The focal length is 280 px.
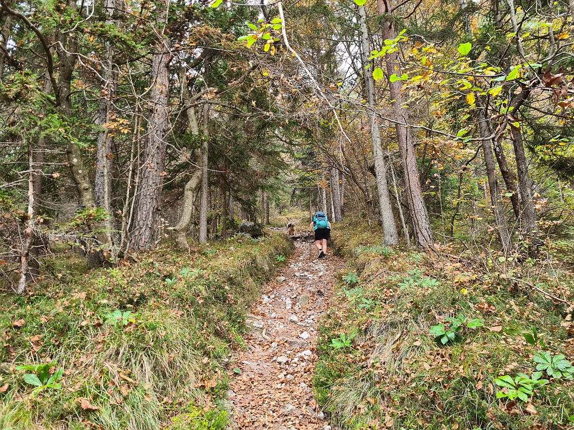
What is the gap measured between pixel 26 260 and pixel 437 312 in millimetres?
7085

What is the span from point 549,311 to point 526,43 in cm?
714

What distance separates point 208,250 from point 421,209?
22.2ft

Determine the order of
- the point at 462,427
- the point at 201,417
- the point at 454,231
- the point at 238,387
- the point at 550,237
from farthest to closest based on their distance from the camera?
the point at 454,231 > the point at 550,237 > the point at 238,387 > the point at 201,417 > the point at 462,427

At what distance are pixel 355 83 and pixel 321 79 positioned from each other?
303 centimetres

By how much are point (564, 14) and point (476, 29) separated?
6386mm

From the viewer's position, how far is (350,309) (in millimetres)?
5691

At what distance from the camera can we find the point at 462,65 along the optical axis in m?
2.94

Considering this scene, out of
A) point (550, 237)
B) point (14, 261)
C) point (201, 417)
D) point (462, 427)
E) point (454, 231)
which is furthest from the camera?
point (454, 231)

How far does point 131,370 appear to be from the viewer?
12.1ft

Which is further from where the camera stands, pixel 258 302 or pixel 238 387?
pixel 258 302

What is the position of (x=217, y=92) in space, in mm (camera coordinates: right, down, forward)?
(-2479, -4413, 9930)

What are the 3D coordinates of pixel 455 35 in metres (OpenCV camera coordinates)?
(5.73, -6.12, 9.41)

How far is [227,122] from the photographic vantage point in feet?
37.6

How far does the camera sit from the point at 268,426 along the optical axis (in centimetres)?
387

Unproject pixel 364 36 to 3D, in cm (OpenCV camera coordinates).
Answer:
(274, -633, 984)

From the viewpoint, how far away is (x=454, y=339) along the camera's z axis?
12.6ft

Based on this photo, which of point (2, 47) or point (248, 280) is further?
point (248, 280)

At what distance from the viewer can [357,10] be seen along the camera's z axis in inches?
388

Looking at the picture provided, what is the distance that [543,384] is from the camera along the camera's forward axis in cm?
282

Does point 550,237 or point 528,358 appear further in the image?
point 550,237

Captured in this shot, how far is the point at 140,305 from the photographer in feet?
16.3

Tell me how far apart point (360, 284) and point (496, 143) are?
195 inches
